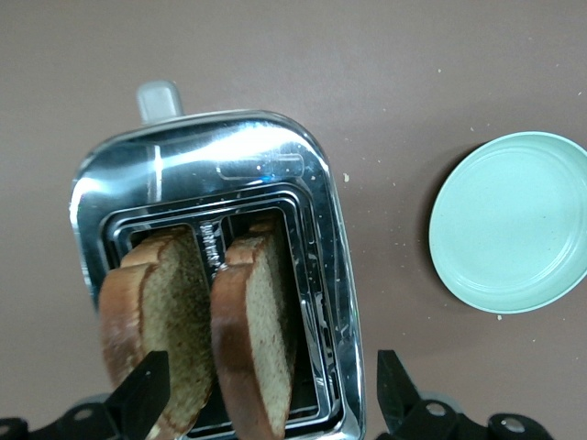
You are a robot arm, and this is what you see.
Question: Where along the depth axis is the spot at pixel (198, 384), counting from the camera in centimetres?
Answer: It's 22cm away.

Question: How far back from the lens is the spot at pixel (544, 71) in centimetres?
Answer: The depth is 37cm.

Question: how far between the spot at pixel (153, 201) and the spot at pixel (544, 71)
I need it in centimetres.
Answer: 41cm or so.

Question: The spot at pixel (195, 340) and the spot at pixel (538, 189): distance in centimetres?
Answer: I'd say 39cm.

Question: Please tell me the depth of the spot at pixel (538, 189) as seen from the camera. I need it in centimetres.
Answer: Around 39cm.

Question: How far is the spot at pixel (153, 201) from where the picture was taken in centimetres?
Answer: Its depth is about 19cm.

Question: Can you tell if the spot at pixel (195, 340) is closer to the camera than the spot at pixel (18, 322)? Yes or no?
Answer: Yes.

